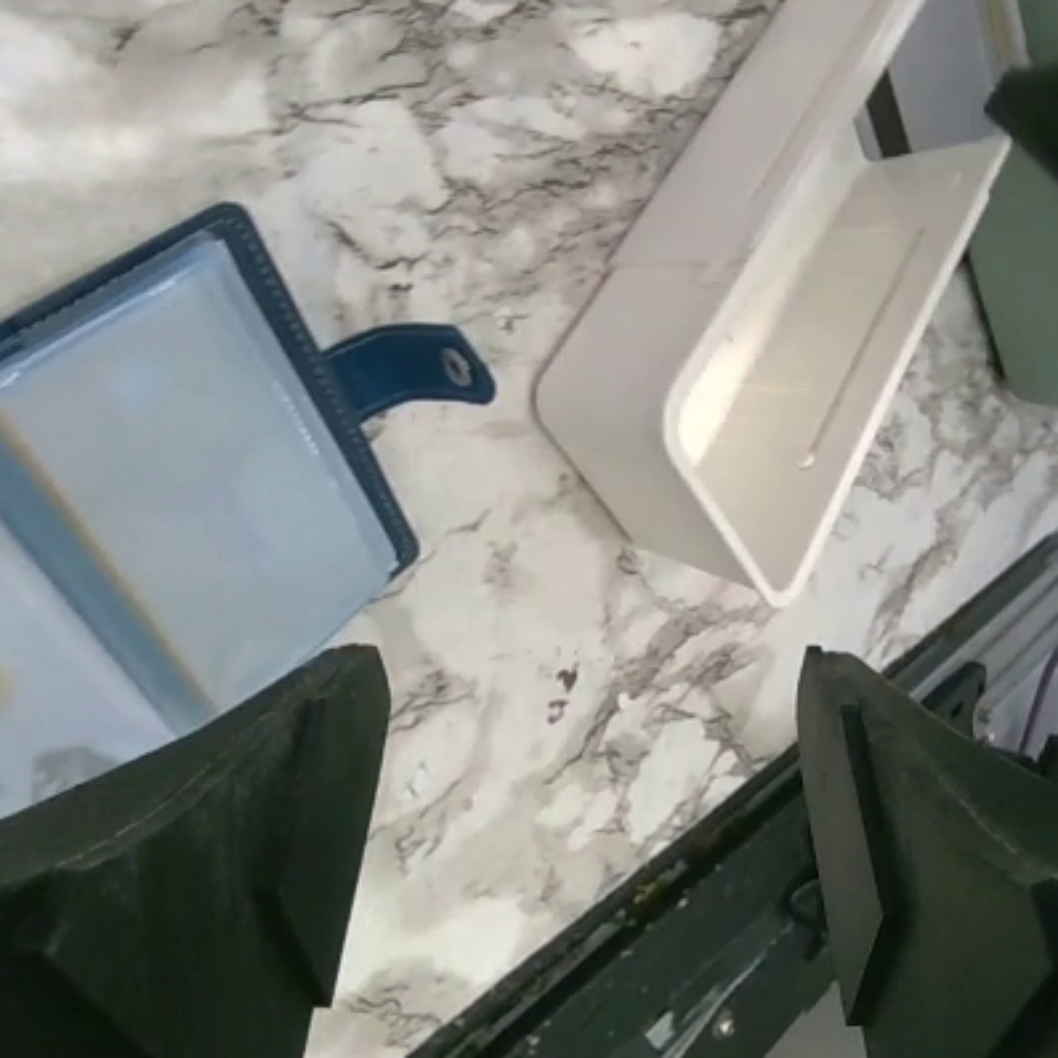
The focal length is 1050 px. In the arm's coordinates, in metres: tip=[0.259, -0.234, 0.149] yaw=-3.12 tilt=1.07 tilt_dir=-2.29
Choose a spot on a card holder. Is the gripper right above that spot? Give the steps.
Card holder: at (105, 517)
Spot straight below the gripper: (165, 568)
Error right in the picture ≈ -0.013 m
Error up in the picture ≈ 0.013 m
Picture right, in the arm's axes = (cos(yaw), sin(yaw)) = (cos(-3.12), sin(-3.12)) = (-1.000, -0.022)
Picture up, in the arm's axes = (-sin(yaw), cos(yaw)) = (0.022, -1.000)
Move = error right * picture right + error up * picture up = -0.013 * (-1.000, -0.022) + 0.013 * (0.022, -1.000) = (0.013, -0.013) m
New position = tip + move = (0.259, -0.234) + (0.013, -0.013) = (0.272, -0.247) m
Distance to move = sqrt(0.013^2 + (-0.013)^2) = 0.018 m
Lined up (within 0.02 m)? 0.018 < 0.02, so yes
